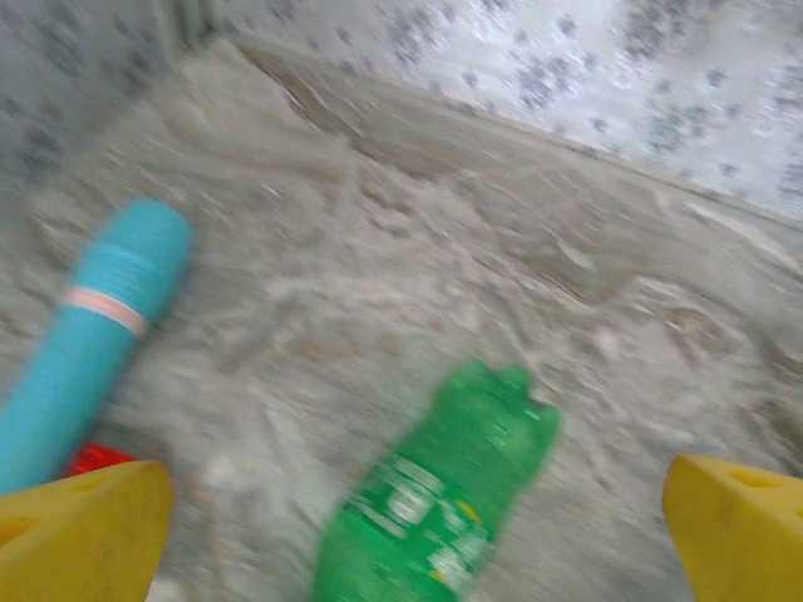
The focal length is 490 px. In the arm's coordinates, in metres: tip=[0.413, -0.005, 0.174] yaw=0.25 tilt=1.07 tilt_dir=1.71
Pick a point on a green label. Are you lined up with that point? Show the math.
Green label: at (403, 498)
Going straight down, the gripper lands at: (357, 560)
Error right in the image: about 0.015 m
Error up in the image: about 0.020 m
Image right, in the arm's axes = (cos(yaw), sin(yaw)) = (cos(0.25), sin(0.25)) = (0.969, 0.247)
Image up, in the arm's axes = (-sin(yaw), cos(yaw)) = (-0.247, 0.969)
Move = error right * image right + error up * image up = 0.015 * (0.969, 0.247) + 0.020 * (-0.247, 0.969) = (0.010, 0.023) m
New position = tip + move = (0.413, -0.005) + (0.010, 0.023) = (0.423, 0.018) m
Distance to move = sqrt(0.010^2 + 0.023^2) = 0.025 m
Lined up (within 0.02 m)? 0.025 >= 0.02, so no
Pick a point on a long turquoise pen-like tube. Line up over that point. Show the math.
Long turquoise pen-like tube: at (127, 276)
Going straight down, the gripper lands at: (357, 560)
Error right in the image: about -0.118 m
Error up in the image: about 0.119 m
Image right, in the arm's axes = (cos(yaw), sin(yaw)) = (cos(0.25), sin(0.25)) = (0.969, 0.247)
Image up, in the arm's axes = (-sin(yaw), cos(yaw)) = (-0.247, 0.969)
Move = error right * image right + error up * image up = -0.118 * (0.969, 0.247) + 0.119 * (-0.247, 0.969) = (-0.144, 0.086) m
New position = tip + move = (0.413, -0.005) + (-0.144, 0.086) = (0.269, 0.081) m
Distance to move = sqrt((-0.144)^2 + 0.086^2) = 0.168 m
Lined up before moving (within 0.02 m)? 0.168 >= 0.02, so no
